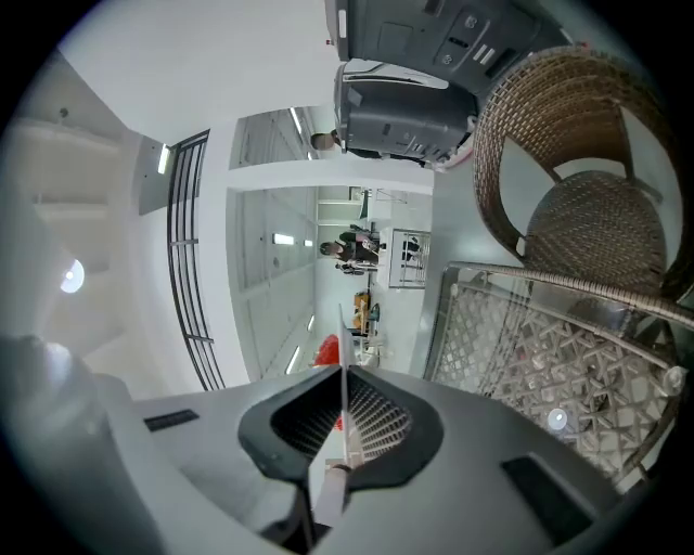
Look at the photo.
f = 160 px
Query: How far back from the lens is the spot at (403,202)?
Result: about 119 inches
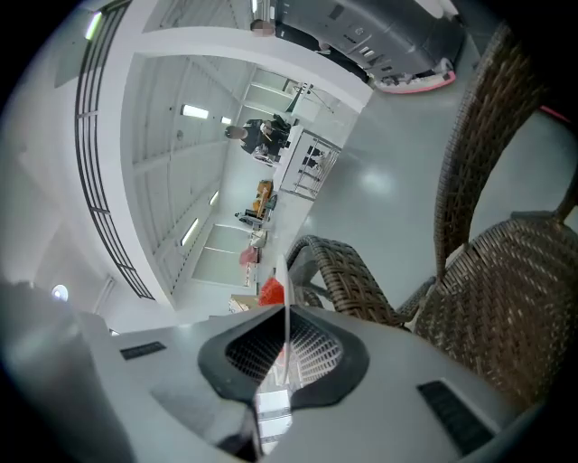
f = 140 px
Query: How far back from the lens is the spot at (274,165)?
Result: about 49 inches
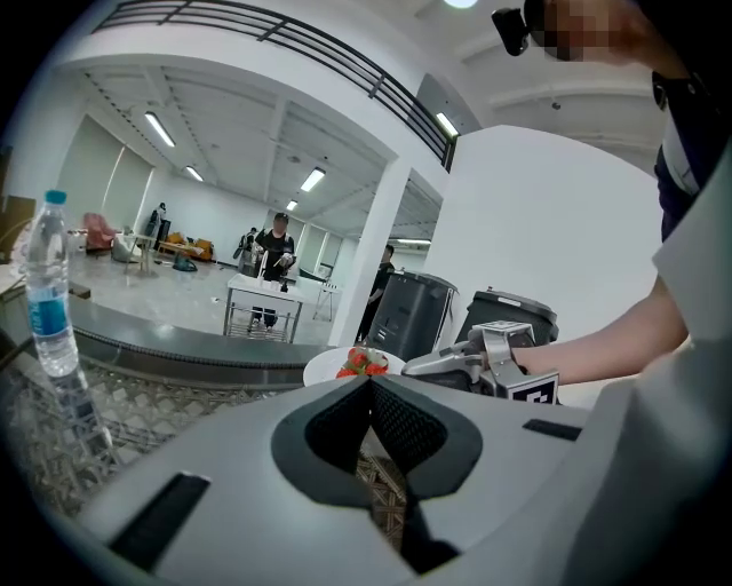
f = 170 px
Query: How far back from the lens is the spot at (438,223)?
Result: about 86 inches
